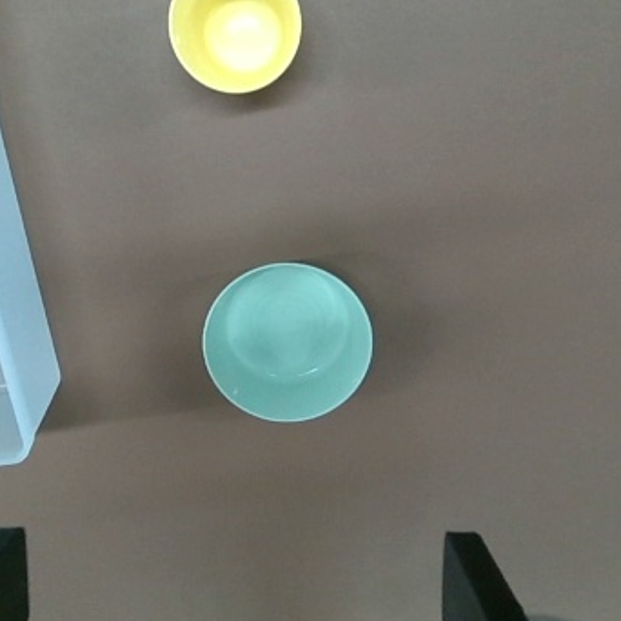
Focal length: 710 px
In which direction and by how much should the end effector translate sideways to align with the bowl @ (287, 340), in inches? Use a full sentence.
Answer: Relative to the jaws, the side-to-side position of the bowl @ (287, 340) is 0.5 inches to the right.
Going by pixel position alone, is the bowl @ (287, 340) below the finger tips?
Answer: No.
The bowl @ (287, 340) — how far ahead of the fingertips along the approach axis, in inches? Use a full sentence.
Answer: Measured along the approach axis, the fingertips are short of the bowl @ (287, 340) by 15.0 inches.
